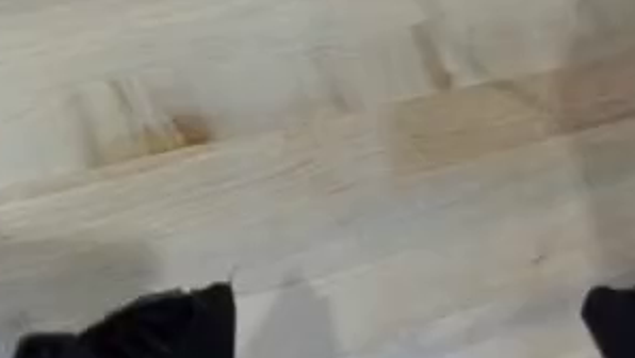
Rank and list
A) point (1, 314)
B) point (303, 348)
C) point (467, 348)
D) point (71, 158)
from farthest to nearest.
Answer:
point (467, 348) → point (303, 348) → point (71, 158) → point (1, 314)

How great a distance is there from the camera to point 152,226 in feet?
1.387

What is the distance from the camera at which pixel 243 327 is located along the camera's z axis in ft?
1.422

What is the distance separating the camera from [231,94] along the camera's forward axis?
453mm

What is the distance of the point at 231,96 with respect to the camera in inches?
17.84

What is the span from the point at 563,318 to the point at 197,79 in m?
0.283

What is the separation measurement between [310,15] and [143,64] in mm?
109

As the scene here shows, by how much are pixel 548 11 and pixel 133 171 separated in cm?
30.5

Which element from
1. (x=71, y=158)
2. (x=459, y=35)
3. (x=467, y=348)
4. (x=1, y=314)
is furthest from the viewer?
(x=459, y=35)

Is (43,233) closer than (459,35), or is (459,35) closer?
(43,233)

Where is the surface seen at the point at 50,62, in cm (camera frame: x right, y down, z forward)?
(-14.5, -6.3, 41.5)

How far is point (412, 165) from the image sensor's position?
19.45 inches

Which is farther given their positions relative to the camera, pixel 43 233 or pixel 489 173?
pixel 489 173

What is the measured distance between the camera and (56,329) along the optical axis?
39.5 centimetres

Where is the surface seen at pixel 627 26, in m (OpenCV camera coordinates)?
(0.214, -0.104, 0.578)

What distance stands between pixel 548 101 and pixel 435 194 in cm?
10.9

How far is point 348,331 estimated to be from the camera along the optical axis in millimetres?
460

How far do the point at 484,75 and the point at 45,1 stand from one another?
0.277 metres

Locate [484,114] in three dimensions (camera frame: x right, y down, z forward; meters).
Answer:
(0.106, -0.041, 0.520)

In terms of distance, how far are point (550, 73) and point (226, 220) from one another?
0.817 ft

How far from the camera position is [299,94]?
1.544ft

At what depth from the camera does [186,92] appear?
0.443m
